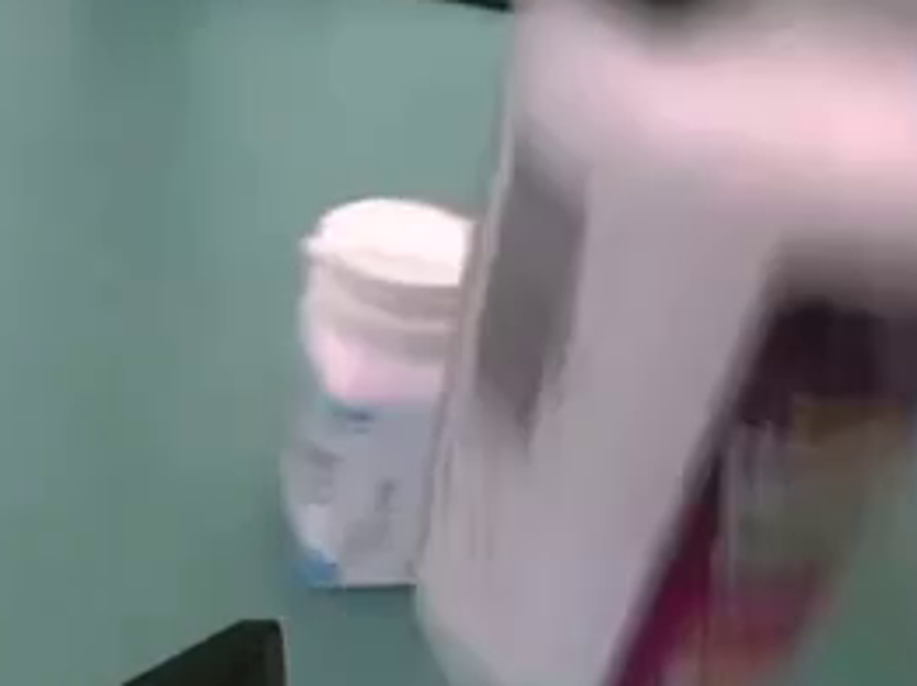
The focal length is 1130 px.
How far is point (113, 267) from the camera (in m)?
0.358
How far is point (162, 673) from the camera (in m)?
0.090
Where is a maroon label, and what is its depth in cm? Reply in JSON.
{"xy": [845, 372], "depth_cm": 11.9}
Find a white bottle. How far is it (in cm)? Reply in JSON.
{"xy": [386, 250], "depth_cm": 24.2}
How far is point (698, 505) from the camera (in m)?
0.130
